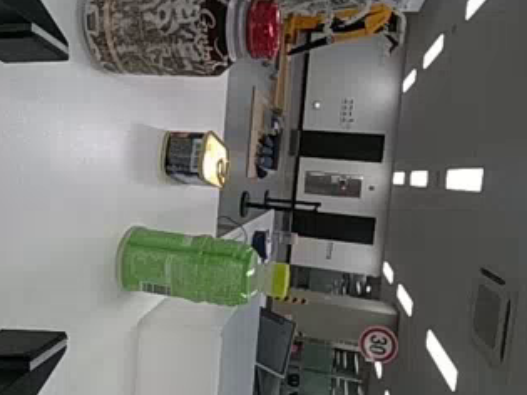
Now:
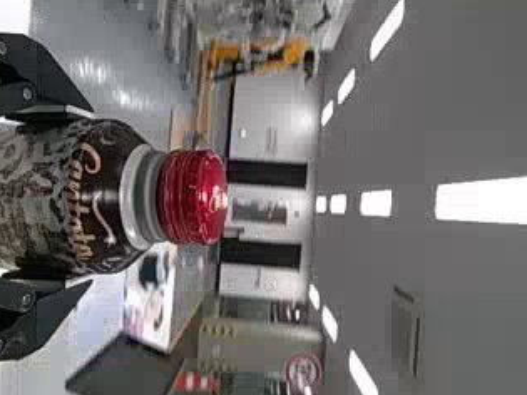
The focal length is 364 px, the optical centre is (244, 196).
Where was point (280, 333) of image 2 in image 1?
[351, 306]
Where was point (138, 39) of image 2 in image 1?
hidden
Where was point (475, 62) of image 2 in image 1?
out of view
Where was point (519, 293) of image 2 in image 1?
out of view
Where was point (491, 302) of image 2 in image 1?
out of view
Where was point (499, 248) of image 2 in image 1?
out of view
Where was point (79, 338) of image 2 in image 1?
hidden
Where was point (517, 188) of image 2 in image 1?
out of view
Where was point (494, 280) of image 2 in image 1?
out of view
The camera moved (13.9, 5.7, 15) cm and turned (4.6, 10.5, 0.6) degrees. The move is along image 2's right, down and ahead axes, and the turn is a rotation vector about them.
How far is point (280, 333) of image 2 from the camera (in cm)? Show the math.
In image 1: (351, 306)
Lens distortion: small
Corrected for the turn = (351, 306) rotated by (-4.6, -10.5, -0.6) degrees = (285, 333)
Disparity in x = 285 − 280 = 5 px, too small to triangulate
Depth ≈ 703.8 cm
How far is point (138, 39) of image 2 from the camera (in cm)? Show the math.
In image 1: hidden, so can't triangulate
Depth ≈ 299.3 cm
